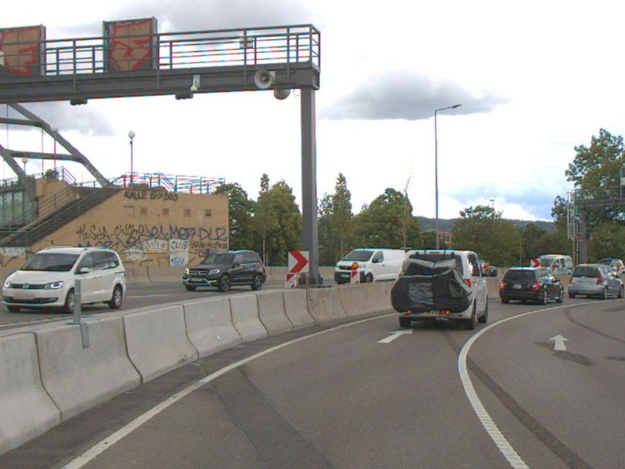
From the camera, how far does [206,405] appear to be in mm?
12274

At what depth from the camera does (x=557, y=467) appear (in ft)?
28.3

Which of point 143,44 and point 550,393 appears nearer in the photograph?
point 550,393

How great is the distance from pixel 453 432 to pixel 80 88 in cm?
2326

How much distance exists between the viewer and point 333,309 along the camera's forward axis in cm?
2923

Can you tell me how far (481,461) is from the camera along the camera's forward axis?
881 centimetres

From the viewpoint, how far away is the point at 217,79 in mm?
30540

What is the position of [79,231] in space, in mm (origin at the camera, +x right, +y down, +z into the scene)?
(-11628, -156, 55912)

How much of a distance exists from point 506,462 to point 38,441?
13.3 ft

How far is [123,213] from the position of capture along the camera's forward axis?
188 ft

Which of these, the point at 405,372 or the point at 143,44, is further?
the point at 143,44

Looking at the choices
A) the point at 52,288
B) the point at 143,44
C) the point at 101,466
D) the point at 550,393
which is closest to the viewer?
the point at 101,466

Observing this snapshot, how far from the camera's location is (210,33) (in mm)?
30545

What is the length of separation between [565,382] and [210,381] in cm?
498

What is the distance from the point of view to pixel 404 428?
34.8 feet

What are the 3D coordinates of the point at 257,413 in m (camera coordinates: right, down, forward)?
(-0.57, 1.78, 11.56)

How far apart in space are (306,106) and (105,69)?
6.33m

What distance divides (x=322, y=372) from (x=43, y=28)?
20.2 metres

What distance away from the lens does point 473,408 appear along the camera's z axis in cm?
1218

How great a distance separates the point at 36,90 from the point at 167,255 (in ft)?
90.4

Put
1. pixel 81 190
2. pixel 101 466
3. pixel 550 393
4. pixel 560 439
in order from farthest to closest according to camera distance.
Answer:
pixel 81 190
pixel 550 393
pixel 560 439
pixel 101 466

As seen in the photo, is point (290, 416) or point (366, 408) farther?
point (366, 408)

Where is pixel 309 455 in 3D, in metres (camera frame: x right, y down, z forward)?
(-0.02, 1.73, 9.04)
